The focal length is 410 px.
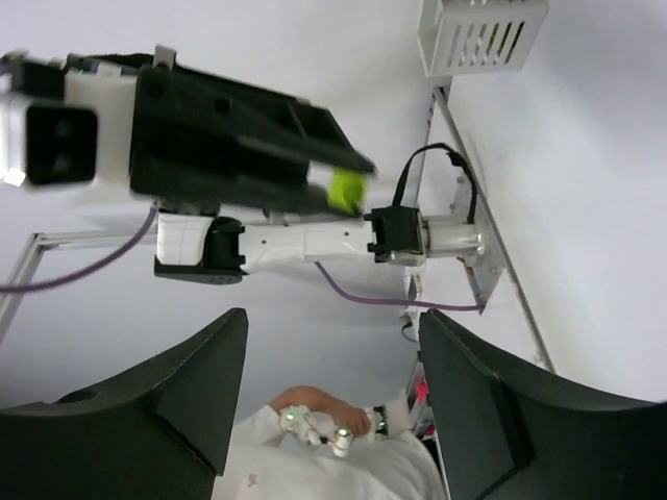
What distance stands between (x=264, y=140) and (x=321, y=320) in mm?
1339

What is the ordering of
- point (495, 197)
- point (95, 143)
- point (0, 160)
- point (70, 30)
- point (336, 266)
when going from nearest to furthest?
point (0, 160)
point (95, 143)
point (495, 197)
point (70, 30)
point (336, 266)

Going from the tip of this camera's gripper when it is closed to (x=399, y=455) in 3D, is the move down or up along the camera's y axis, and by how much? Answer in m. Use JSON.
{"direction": "down", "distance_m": 0.510}

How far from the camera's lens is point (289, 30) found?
27.83 inches

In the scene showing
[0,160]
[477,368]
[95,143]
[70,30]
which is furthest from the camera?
[70,30]

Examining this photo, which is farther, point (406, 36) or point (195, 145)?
point (406, 36)

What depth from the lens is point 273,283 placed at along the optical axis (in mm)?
1308

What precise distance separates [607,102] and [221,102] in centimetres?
30.5

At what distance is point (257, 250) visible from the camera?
582 mm

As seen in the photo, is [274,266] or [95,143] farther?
[274,266]

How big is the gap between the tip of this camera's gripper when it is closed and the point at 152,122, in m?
0.132

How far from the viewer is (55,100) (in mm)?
189

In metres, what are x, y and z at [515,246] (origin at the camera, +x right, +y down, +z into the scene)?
(0.218, -0.011, 0.510)

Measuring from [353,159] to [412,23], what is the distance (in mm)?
637

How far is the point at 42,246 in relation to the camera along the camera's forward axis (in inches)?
38.25

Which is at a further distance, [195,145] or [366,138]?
[366,138]

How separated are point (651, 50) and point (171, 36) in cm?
70.3

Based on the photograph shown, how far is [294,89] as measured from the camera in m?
0.795

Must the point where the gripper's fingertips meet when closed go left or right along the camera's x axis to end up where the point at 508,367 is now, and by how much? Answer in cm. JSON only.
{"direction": "right", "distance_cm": 3.9}

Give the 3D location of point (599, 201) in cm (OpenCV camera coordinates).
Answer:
(21.8, -4.5, 34.3)

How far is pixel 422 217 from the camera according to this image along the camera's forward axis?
61.8cm

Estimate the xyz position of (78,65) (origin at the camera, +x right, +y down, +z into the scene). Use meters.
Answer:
(-0.160, -0.116, 0.247)

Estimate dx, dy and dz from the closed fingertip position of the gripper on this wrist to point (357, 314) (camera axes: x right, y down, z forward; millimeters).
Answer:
(64, 191, 1335)

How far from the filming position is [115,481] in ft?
0.203

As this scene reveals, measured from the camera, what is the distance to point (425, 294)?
99.9 cm

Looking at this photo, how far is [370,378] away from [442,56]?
5.573ft

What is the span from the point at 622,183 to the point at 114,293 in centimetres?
135.5
